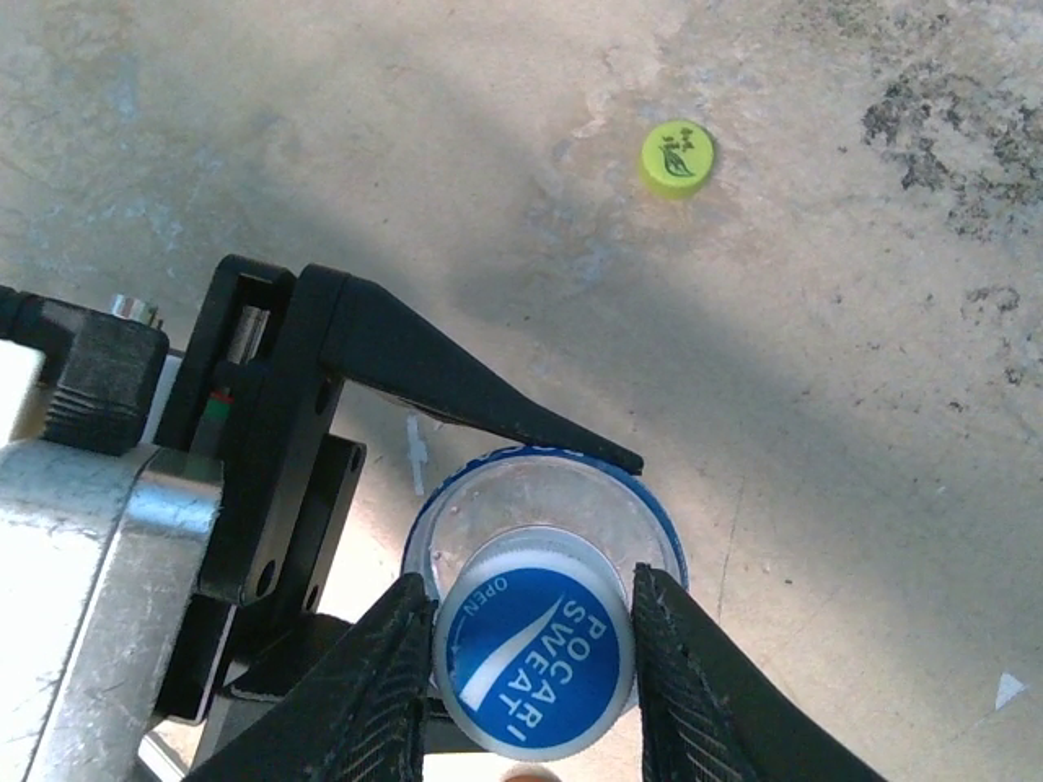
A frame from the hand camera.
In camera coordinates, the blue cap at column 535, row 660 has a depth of 9.1 centimeters.
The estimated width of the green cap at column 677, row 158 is 3.1 centimeters.
